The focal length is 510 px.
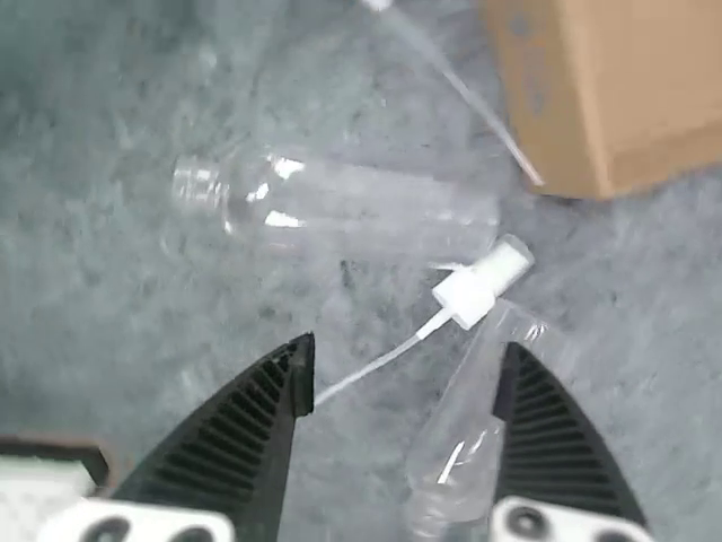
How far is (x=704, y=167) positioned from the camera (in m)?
0.252

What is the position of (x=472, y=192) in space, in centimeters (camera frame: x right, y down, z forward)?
(4.4, -3.5, 22.5)

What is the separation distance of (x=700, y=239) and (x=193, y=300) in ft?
0.800

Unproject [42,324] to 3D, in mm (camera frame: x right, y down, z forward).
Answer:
(-125, 20, 193)

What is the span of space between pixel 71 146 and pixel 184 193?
42 millimetres

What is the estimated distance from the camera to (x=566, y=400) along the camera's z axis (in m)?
0.104

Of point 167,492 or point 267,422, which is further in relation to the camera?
point 267,422

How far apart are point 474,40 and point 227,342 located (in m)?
0.163

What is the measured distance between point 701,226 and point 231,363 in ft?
0.773

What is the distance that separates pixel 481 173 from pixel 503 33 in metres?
0.056

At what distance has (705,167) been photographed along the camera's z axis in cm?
25.2

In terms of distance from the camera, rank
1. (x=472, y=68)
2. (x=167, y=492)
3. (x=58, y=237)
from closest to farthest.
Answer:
(x=167, y=492)
(x=58, y=237)
(x=472, y=68)

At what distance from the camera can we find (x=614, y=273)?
248 millimetres

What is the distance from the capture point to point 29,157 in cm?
18.4

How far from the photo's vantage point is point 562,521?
0.243 ft

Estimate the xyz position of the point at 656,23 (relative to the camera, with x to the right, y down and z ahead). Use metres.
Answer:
(0.130, -0.114, 0.233)

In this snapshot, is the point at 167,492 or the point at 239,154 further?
the point at 239,154

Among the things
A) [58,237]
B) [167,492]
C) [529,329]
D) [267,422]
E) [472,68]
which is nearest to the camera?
[167,492]

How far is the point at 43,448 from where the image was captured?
202 mm

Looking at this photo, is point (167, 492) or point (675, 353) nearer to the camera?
point (167, 492)

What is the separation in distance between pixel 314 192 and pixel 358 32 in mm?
66

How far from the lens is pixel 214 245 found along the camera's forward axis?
0.203m

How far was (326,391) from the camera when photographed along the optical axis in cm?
22.5
